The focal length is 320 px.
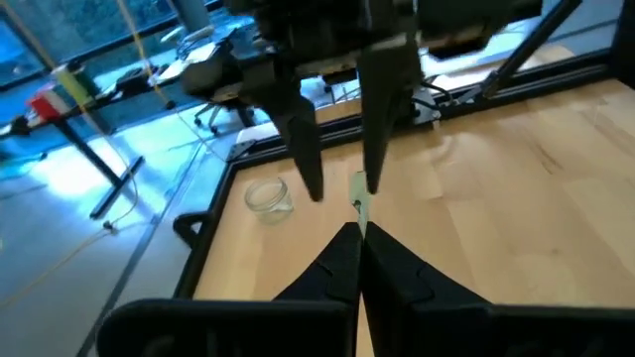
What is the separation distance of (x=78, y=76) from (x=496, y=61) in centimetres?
211.6

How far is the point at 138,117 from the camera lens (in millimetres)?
3486

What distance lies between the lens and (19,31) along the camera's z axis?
305.1cm

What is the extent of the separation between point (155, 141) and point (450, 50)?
11.621 ft

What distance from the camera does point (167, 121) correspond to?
3.525 m

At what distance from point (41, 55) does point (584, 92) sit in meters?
4.269

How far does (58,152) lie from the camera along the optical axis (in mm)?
3862

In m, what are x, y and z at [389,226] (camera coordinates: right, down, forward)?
(0.098, 0.064, 0.457)

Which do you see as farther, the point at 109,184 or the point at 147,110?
the point at 147,110

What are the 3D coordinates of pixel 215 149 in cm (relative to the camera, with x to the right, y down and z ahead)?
(-87.8, -27.2, 269.4)

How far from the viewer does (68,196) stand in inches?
113.76

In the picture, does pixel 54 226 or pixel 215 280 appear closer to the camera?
pixel 215 280

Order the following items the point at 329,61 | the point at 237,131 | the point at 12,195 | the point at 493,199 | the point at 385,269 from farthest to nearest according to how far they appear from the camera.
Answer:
the point at 12,195 > the point at 237,131 > the point at 493,199 > the point at 329,61 > the point at 385,269

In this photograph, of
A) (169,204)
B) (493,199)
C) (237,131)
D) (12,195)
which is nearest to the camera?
(493,199)

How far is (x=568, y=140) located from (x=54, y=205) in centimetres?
364.5

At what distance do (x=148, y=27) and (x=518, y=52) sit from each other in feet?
11.171

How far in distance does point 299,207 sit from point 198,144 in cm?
260.8

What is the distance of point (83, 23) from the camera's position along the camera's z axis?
2981mm

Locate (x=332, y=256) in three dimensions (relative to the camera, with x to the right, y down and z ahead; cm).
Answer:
(0.3, 1.8, 7.8)

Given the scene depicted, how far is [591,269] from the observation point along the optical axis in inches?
13.09

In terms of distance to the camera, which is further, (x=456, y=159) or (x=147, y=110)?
(x=147, y=110)

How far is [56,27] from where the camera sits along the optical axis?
300.2cm

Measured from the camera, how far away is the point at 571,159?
17.33 inches
